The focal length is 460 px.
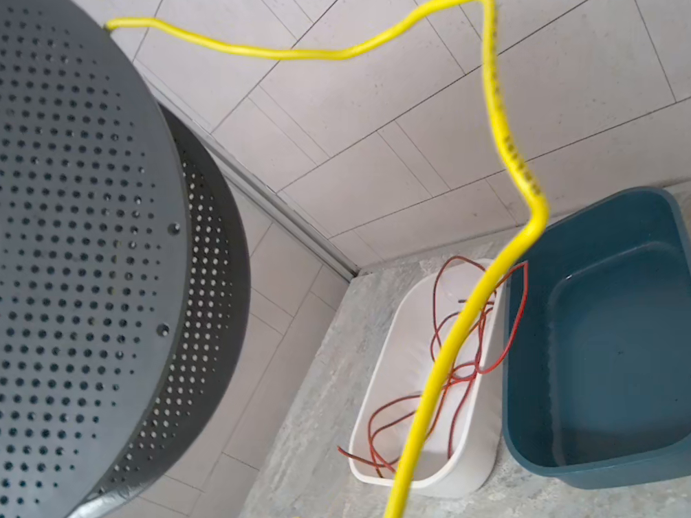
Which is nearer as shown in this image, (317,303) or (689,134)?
(689,134)

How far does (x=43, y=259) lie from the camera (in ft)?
0.529

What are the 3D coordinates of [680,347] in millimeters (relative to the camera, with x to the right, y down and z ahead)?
(273, 67, 331)

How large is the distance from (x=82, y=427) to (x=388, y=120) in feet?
1.738

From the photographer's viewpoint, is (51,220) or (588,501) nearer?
(51,220)

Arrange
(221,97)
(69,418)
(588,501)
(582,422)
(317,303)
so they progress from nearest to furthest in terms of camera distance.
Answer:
(69,418)
(588,501)
(582,422)
(221,97)
(317,303)

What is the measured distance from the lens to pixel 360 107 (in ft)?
2.053

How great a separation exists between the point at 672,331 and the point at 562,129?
244mm

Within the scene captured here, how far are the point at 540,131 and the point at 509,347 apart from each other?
0.251 metres

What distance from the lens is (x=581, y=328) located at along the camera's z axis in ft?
1.373

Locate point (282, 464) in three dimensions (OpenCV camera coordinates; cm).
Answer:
(-9.1, 29.1, 70.0)

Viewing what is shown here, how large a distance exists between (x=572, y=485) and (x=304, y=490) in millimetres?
400

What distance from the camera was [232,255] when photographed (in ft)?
0.708

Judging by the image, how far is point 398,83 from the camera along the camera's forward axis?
565 millimetres

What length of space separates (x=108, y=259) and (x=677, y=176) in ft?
1.742

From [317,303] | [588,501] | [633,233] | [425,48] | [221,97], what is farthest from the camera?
[317,303]

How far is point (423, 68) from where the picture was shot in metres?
0.532

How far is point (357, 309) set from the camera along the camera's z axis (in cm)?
80.4

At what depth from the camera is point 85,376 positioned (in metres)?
0.154

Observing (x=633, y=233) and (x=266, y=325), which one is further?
(x=266, y=325)

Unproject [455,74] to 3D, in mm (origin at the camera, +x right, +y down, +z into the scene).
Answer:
(124, -187, 517)

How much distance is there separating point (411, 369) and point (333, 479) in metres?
0.171

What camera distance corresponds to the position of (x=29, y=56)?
0.570 feet
